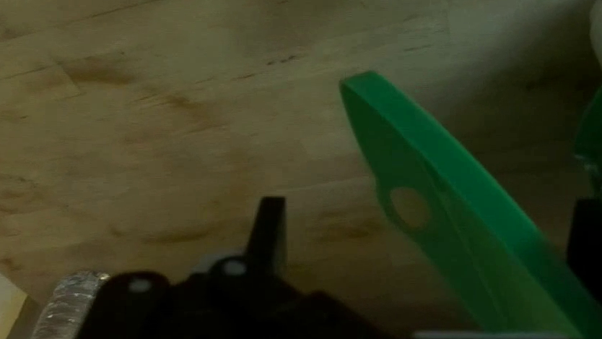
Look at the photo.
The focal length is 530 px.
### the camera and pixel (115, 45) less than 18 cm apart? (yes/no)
No

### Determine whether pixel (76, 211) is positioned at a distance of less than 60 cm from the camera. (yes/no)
Yes

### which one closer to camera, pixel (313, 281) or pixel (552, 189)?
pixel (552, 189)

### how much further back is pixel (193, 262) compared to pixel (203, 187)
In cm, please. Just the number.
7.4

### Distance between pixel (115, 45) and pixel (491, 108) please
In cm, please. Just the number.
22.8

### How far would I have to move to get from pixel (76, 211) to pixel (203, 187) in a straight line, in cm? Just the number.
11.1

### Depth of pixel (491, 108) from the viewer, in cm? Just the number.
32.2

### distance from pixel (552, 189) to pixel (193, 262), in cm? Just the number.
29.8

